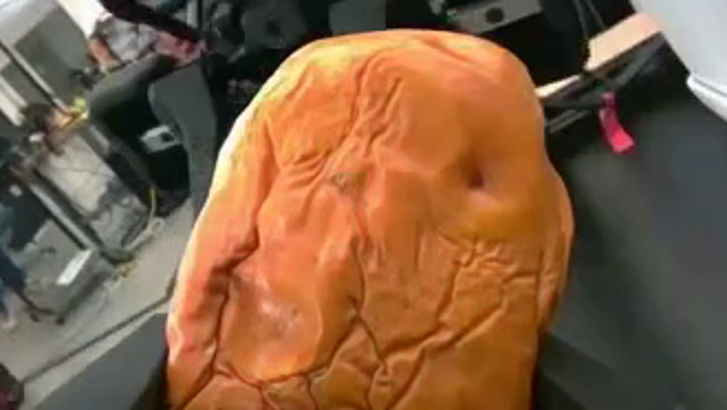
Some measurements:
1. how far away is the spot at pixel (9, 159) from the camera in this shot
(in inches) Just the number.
157.2
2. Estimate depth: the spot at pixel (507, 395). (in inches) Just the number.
3.4
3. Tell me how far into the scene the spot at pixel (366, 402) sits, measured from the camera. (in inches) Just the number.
3.2
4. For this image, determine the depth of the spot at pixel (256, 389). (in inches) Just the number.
3.2
